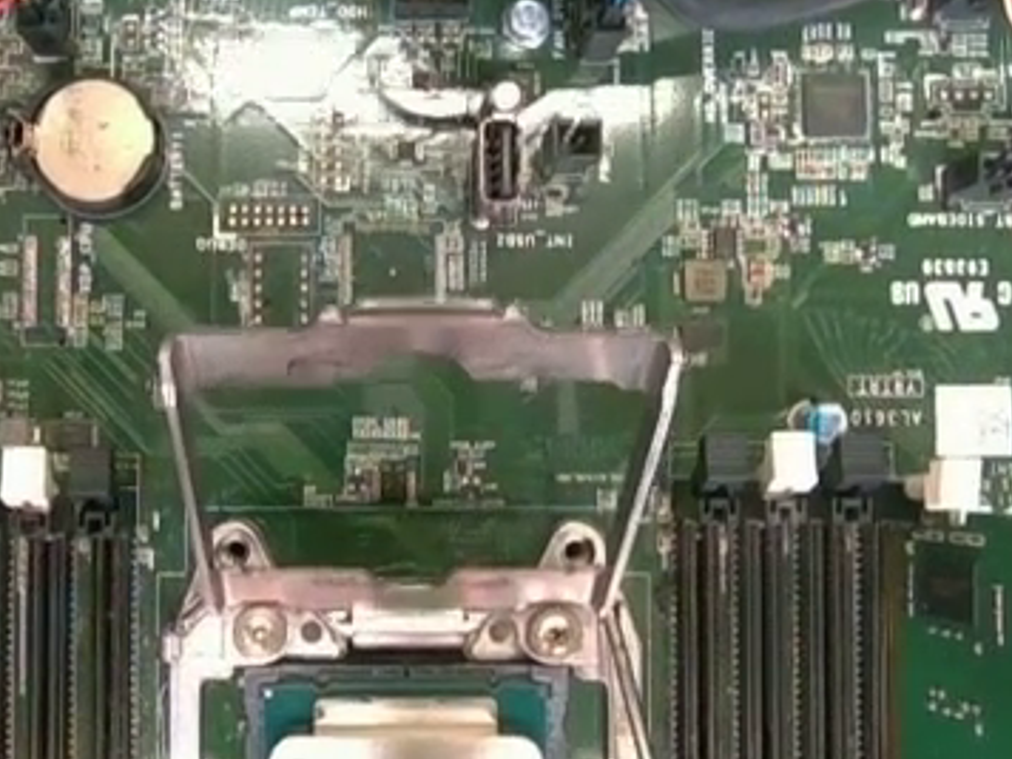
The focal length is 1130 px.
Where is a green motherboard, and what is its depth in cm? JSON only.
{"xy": [322, 268], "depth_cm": 18.6}
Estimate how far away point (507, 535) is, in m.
0.184
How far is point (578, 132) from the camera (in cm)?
17.9
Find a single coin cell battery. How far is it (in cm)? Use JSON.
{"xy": [89, 143], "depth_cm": 18.0}
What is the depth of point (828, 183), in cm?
18.7
